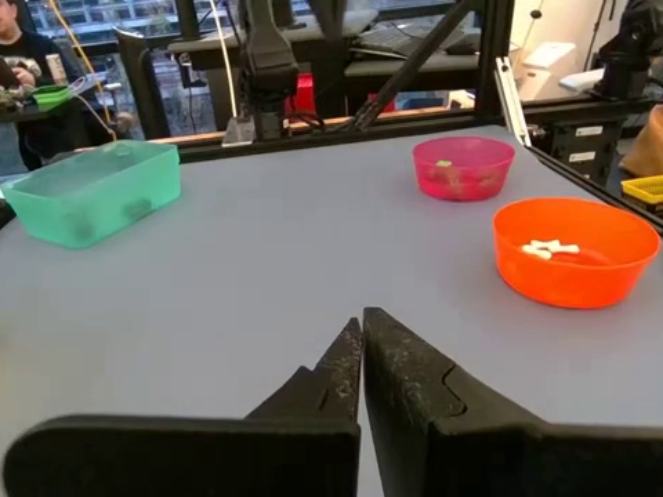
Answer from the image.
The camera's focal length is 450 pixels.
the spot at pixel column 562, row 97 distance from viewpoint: 815 mm.
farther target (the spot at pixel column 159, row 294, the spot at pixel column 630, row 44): The spot at pixel column 630, row 44.
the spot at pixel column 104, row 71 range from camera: 2935 mm.
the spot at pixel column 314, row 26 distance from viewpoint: 1024 mm.
